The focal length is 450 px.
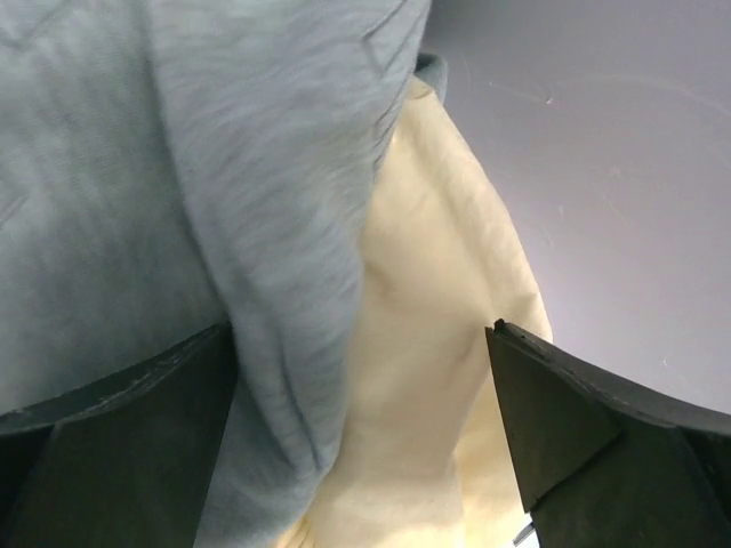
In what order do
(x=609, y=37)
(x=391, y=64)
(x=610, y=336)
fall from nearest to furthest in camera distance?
(x=391, y=64), (x=609, y=37), (x=610, y=336)

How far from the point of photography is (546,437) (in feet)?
0.331

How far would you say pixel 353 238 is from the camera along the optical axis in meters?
0.129

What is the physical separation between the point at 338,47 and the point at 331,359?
0.086 metres

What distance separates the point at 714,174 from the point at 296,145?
0.143m

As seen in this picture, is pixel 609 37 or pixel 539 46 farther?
pixel 539 46

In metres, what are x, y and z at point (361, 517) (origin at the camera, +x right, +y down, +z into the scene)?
(-0.002, 0.078, 0.146)

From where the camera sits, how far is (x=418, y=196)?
0.143 m

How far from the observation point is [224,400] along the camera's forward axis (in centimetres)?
13.1

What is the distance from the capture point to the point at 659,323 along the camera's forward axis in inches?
8.25

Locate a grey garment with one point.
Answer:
(171, 171)

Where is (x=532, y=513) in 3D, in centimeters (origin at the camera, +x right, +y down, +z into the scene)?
(4.1, 5.8, 11.0)

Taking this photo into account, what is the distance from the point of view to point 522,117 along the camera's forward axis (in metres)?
0.212

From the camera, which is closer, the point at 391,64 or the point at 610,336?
the point at 391,64

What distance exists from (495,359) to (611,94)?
0.113 metres

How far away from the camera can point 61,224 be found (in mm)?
118

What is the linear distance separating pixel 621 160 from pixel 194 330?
0.174 meters

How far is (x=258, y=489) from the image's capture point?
0.134 metres
